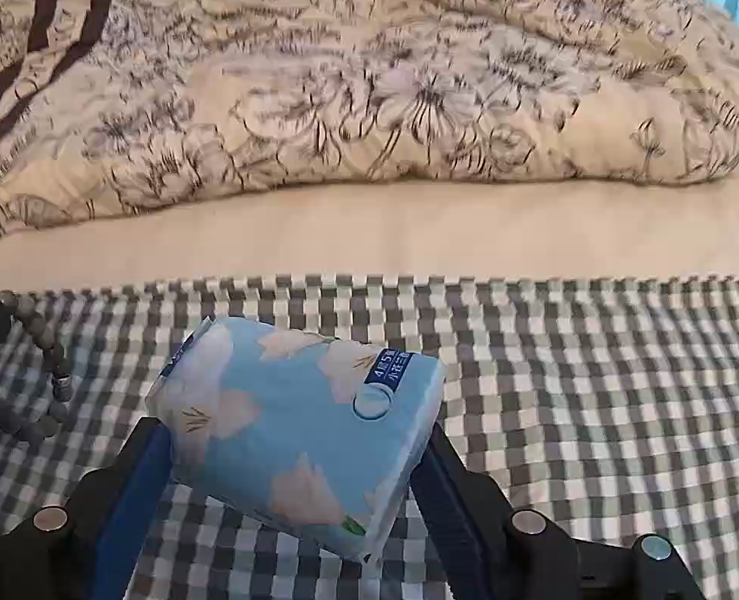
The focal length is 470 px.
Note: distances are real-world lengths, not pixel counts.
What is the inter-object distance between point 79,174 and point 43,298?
12.3cm

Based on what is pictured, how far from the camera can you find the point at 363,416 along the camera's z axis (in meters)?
0.10

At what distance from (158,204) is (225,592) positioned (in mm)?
321

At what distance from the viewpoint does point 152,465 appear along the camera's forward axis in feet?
0.30

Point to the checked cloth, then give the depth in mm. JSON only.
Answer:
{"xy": [634, 442], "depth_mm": 208}

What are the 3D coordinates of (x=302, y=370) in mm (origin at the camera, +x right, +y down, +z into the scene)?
(-17, 18, 115)

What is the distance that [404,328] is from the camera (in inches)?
10.40

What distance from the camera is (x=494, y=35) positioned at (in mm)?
398

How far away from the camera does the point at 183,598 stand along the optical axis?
16.4cm

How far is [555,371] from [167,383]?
0.654ft

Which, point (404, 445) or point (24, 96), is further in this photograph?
point (24, 96)

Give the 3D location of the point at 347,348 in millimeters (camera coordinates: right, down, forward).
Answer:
(-6, 12, 119)

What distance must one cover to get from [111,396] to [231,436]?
180mm

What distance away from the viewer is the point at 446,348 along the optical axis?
252 mm

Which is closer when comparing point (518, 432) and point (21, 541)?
point (21, 541)

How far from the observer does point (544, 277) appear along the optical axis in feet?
0.97

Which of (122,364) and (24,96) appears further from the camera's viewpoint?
(24,96)

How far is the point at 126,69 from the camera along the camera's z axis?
0.47m
